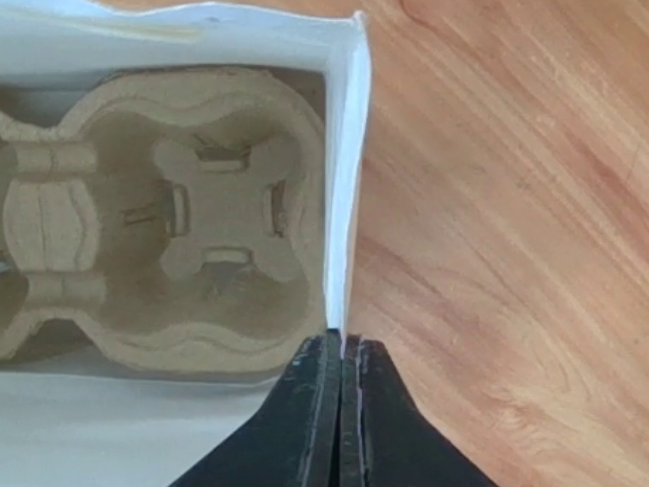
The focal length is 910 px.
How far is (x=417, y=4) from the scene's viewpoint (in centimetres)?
39.9

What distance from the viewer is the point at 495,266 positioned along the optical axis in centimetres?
40.9

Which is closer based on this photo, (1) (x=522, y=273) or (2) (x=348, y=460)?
(2) (x=348, y=460)

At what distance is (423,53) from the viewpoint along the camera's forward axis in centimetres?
40.0

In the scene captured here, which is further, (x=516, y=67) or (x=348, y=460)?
(x=516, y=67)

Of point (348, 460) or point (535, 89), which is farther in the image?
point (535, 89)

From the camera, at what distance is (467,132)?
0.404m

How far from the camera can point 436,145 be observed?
40.3 cm

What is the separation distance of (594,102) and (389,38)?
9.6cm

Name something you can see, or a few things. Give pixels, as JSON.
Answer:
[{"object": "moulded cup carrier", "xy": [62, 222]}]

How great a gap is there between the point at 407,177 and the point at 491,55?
65 mm

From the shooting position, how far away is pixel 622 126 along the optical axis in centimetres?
40.7

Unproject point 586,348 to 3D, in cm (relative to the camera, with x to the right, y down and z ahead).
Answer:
(12.0, 4.8, 41.4)

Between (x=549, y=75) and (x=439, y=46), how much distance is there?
5.1 centimetres

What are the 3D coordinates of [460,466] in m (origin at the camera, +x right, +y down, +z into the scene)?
(0.014, 0.023, 0.092)

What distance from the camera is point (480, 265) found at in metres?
0.408

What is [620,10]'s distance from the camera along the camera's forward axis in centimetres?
40.3

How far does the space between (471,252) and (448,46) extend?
0.301ft
